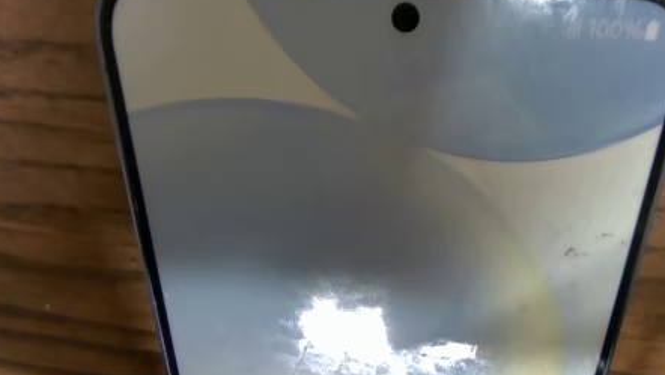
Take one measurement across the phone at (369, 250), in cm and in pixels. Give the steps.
Real span ~ 7.6 cm
Endpoints: (143, 250), (640, 250)
Apparent span = 640 - 143 = 497 px
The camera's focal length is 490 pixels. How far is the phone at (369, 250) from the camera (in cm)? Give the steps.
Depth = focal length * real span / apparent span = 490 * 7.6 / 497 = 7.5 cm
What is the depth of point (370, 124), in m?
0.066
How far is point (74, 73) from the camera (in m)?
0.067
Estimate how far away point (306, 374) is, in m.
0.083
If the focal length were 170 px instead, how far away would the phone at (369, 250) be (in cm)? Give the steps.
Depth = focal length * real span / apparent span = 170 * 7.6 / 497 = 2.6 cm
